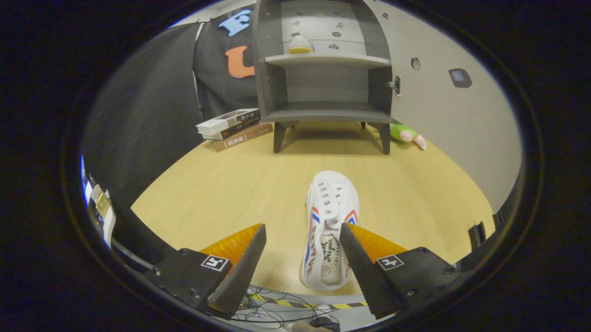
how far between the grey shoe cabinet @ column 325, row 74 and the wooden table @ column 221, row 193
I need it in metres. 0.564 metres
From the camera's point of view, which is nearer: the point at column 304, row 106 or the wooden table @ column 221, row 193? the wooden table @ column 221, row 193
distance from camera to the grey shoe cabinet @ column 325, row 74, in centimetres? 44.8 centimetres
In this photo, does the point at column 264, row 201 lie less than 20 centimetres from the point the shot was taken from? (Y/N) N
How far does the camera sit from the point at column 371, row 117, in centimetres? 30.7 centimetres
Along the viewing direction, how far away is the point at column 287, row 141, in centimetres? 50.8 centimetres
